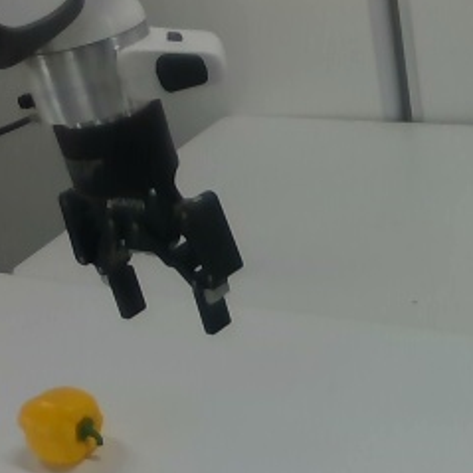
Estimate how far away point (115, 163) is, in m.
0.801
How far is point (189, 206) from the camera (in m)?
0.806
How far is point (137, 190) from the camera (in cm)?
81.3
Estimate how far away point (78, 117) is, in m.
0.779
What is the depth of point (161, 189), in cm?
82.1
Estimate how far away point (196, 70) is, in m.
0.785
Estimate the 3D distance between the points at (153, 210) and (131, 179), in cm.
3.0
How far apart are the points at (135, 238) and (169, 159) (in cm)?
6.7
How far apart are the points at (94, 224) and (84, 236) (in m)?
0.012
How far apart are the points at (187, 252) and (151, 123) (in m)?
0.092
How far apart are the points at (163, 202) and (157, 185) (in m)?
0.013
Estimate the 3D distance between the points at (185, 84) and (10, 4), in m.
0.136
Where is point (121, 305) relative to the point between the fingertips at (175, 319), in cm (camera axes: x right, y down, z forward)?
-4.3, -1.1, 1.4
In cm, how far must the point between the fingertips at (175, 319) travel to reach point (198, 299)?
5.6
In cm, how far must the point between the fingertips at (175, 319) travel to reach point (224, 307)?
5.9
